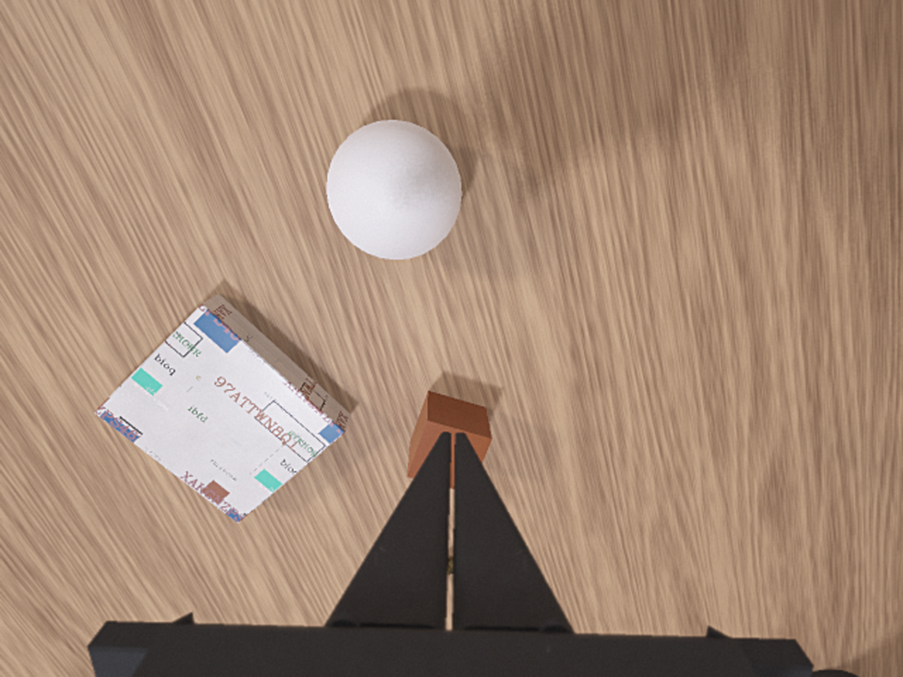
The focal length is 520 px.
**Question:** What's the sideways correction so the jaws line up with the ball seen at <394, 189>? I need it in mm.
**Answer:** 27 mm to the left

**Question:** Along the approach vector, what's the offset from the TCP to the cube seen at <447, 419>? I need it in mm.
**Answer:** around 129 mm

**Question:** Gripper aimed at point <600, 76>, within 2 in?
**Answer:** no

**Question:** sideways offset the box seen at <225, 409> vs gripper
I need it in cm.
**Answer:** 13.7 cm to the left

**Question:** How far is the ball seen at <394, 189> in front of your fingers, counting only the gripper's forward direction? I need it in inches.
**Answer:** around 3.6 in

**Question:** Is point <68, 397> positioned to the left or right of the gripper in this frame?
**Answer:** left

